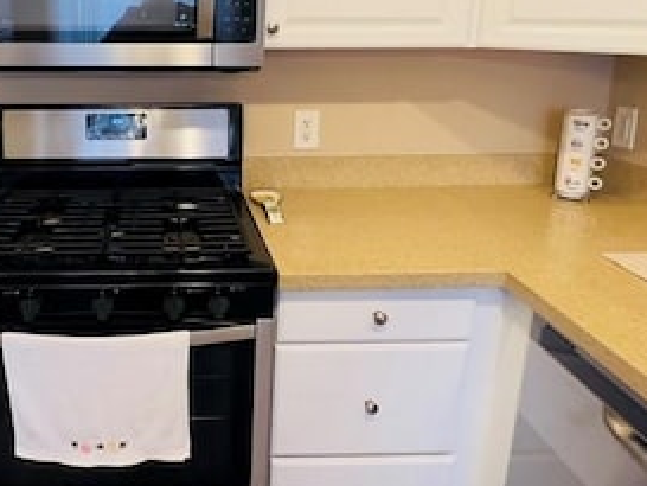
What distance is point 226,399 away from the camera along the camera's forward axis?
4.92 feet

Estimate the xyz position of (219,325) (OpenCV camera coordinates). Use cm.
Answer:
(-24, 18, 138)

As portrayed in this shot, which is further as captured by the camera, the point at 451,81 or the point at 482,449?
the point at 451,81

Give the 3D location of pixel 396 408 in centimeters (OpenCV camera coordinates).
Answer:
(15, 38, 165)

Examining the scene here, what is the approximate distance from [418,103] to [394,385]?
90 centimetres

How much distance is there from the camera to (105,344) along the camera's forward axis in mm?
1296

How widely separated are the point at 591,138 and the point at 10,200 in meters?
1.66

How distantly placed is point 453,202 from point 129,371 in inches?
43.5

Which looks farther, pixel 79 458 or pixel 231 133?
pixel 231 133

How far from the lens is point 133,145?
1.72 m

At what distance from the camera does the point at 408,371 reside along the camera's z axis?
1.61 m

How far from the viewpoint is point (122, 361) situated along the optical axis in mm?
1316

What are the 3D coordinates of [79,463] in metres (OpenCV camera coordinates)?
(-0.55, 0.49, 1.37)

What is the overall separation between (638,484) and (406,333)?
0.49 metres

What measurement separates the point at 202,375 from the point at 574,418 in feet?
2.42

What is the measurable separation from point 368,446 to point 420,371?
0.23m

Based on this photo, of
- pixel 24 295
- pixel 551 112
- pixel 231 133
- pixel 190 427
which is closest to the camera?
pixel 24 295

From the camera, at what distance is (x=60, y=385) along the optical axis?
1301mm

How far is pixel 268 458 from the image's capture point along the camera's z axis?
1.58m

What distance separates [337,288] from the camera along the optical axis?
1.46 metres

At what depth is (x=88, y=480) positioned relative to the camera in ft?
4.84

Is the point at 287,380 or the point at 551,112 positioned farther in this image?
the point at 551,112

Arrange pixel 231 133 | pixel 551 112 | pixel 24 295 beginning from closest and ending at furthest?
1. pixel 24 295
2. pixel 231 133
3. pixel 551 112
